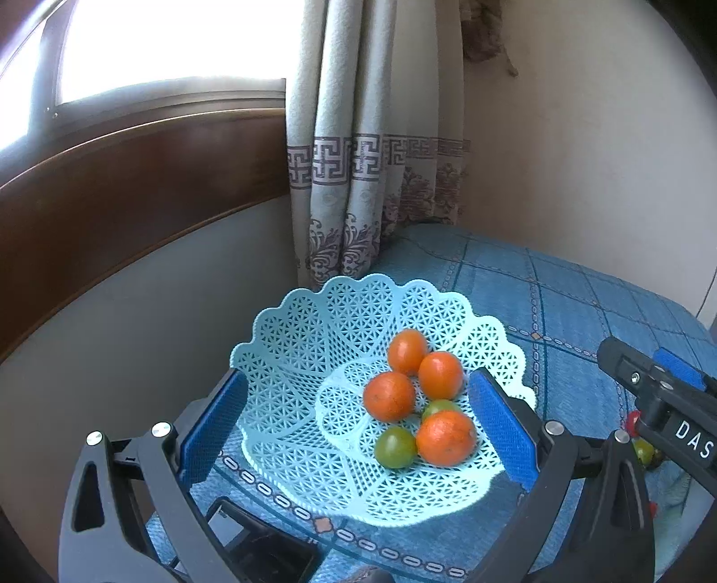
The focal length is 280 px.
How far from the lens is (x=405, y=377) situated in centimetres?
19.4

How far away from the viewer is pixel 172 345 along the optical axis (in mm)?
238

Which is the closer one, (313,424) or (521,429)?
(521,429)

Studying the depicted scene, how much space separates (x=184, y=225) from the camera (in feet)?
0.733

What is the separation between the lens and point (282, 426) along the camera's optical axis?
6.98 inches

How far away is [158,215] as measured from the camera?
0.639 feet

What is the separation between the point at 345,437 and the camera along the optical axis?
18.8 centimetres

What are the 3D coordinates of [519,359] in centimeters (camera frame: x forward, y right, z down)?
(18.2, 12.5, 5.0)

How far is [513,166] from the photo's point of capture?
886mm

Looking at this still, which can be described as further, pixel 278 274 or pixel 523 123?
pixel 523 123

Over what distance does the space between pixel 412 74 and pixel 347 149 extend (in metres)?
0.336

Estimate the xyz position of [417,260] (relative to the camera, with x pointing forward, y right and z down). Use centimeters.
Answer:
(39.1, 8.8, -4.9)

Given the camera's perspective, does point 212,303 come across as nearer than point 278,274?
Yes

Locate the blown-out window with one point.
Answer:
[157, 50]

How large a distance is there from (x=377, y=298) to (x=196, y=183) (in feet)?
0.704

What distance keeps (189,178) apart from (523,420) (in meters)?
0.294

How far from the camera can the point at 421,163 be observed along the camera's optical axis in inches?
20.99

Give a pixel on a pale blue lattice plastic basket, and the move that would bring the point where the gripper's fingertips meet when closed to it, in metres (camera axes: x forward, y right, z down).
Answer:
[314,332], offset (0.121, -0.038, 0.000)

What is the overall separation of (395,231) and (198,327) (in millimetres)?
337
